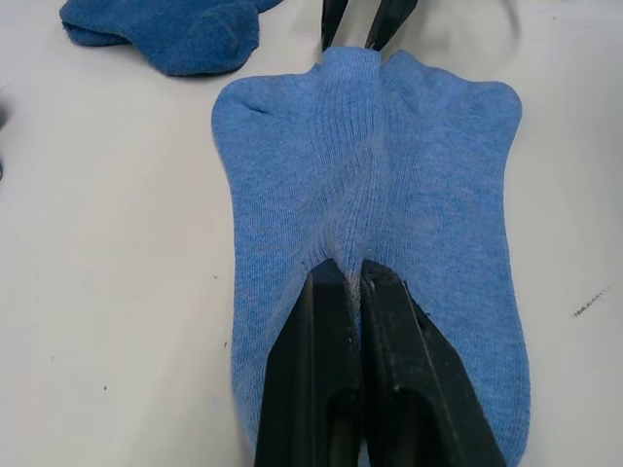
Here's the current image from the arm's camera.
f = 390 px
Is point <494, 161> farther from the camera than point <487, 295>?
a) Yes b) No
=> a
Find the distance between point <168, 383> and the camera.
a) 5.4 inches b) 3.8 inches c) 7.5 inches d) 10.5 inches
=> a
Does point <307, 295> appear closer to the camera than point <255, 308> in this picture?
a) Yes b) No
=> a
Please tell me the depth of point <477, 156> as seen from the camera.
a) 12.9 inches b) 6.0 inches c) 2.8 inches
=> b
